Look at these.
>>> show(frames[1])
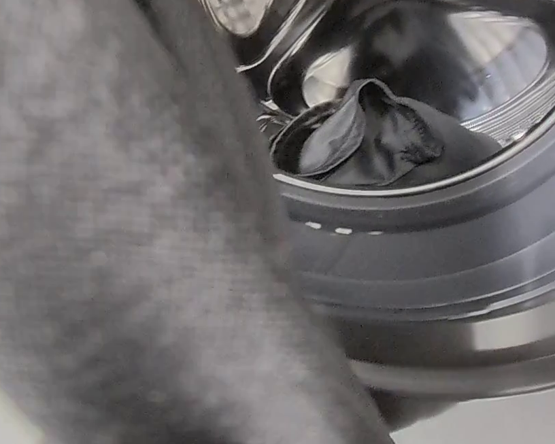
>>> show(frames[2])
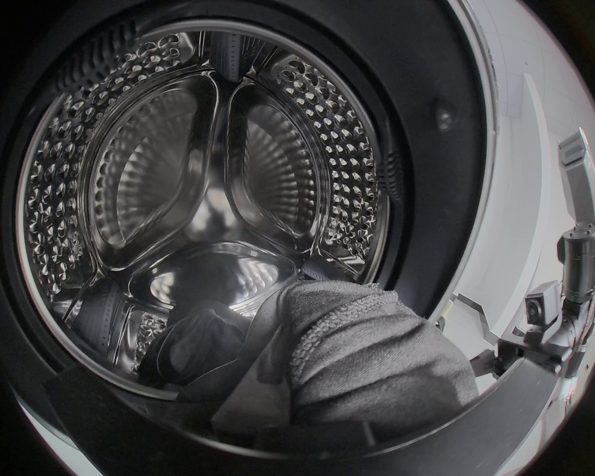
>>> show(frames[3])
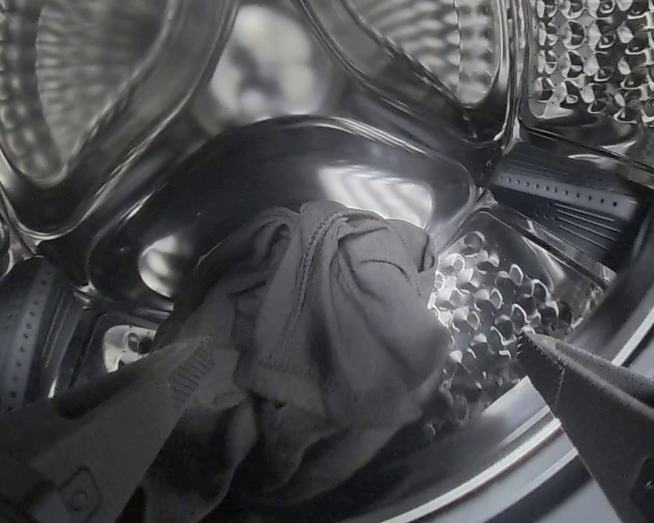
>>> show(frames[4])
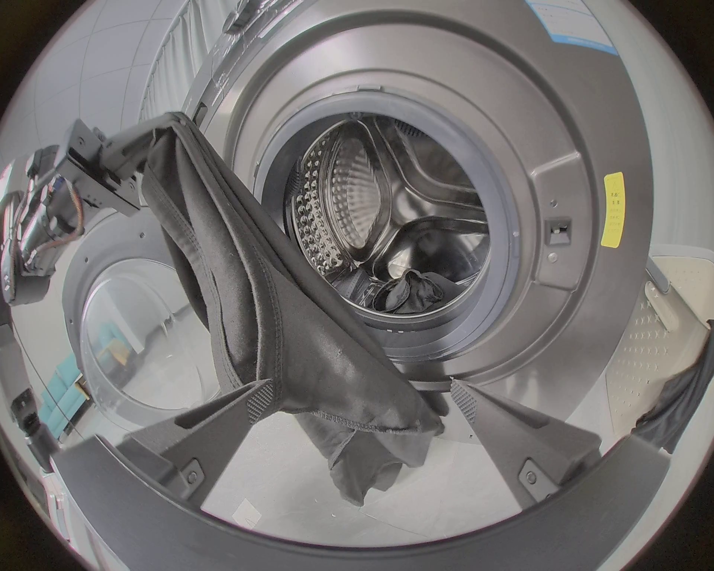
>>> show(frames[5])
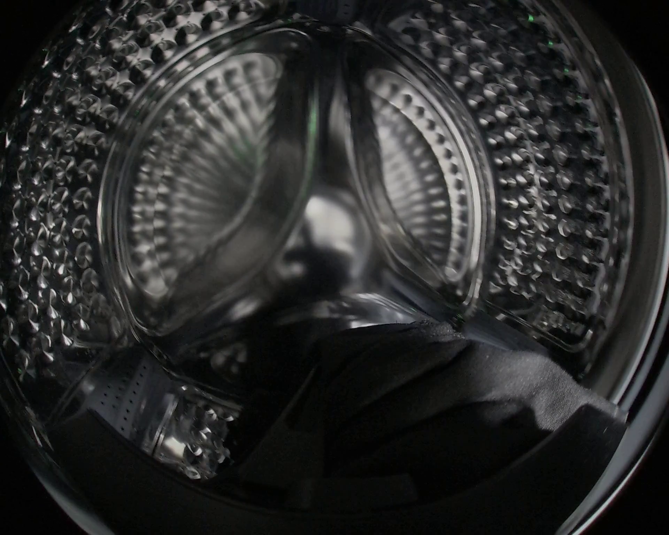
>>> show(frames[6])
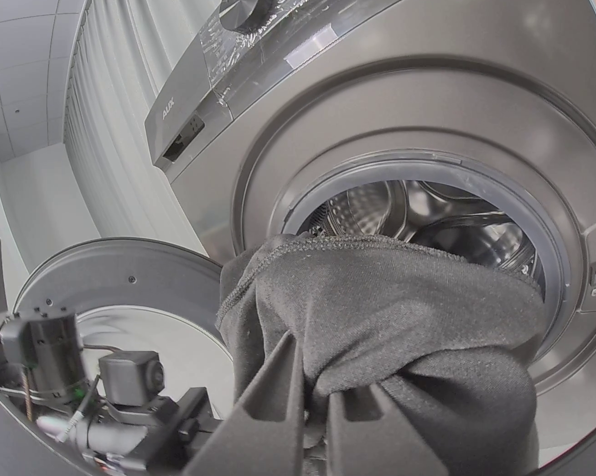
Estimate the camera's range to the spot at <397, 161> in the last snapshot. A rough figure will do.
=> Roughly 17 cm.
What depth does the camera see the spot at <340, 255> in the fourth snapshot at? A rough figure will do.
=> Roughly 56 cm.
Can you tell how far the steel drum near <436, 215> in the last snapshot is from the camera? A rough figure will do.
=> About 43 cm.
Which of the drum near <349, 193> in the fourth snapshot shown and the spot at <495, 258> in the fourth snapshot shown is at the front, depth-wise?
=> The spot at <495, 258> in the fourth snapshot shown is closer.
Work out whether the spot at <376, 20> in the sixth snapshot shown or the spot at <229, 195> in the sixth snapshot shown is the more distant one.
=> That's the spot at <229, 195> in the sixth snapshot shown.
